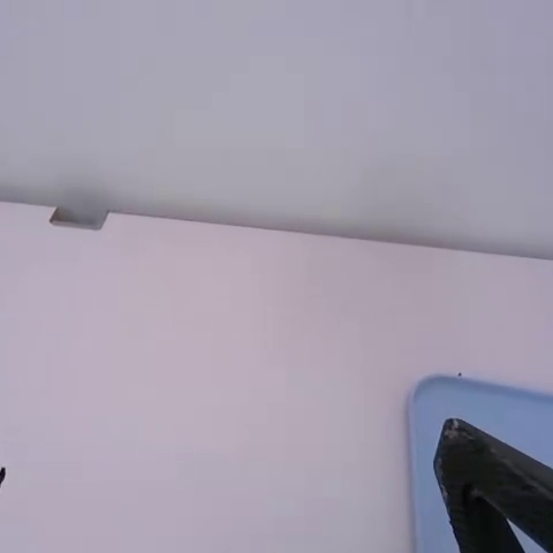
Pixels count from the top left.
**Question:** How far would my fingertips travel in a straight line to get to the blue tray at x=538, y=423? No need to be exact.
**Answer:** 39 cm

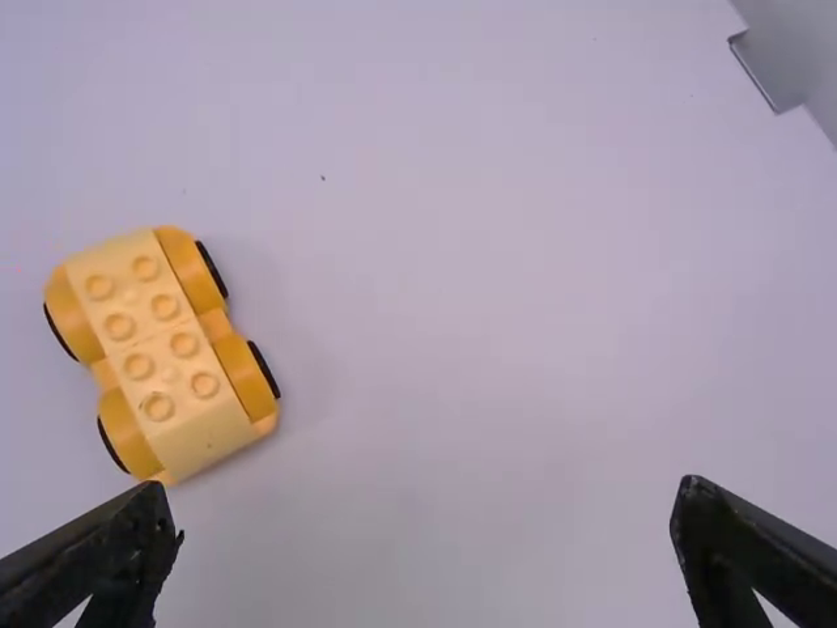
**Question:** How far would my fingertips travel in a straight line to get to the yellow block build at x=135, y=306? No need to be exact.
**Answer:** 14 cm

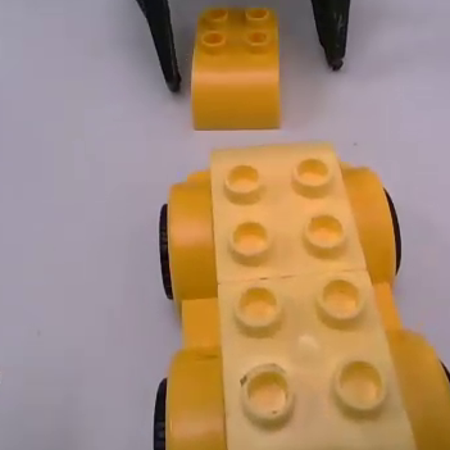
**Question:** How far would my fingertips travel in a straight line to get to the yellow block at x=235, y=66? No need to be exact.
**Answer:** 11 cm

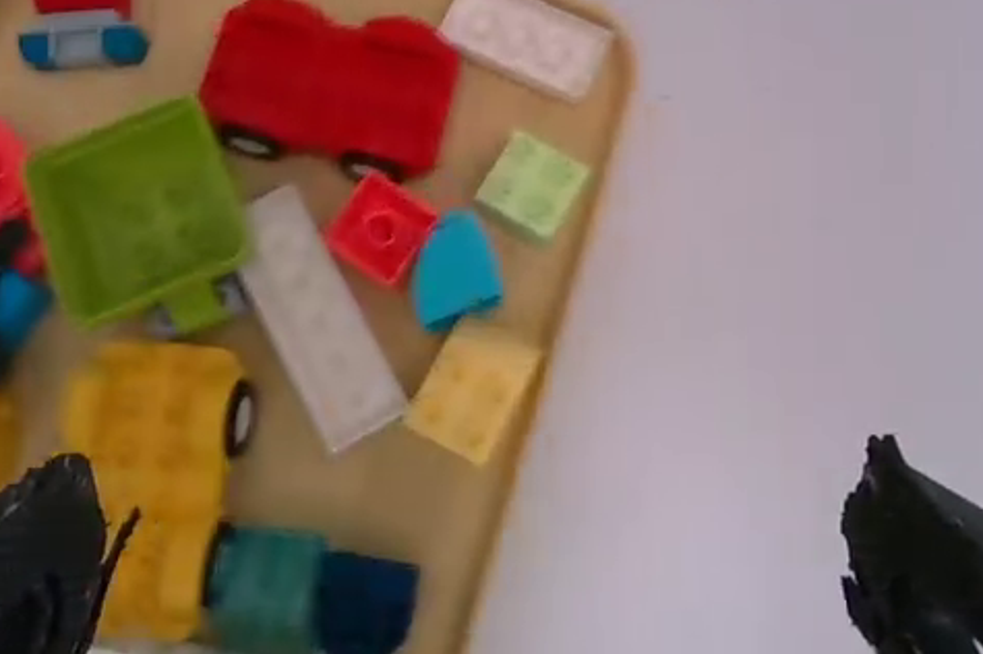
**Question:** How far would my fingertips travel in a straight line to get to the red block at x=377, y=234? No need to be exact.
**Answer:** 20 cm

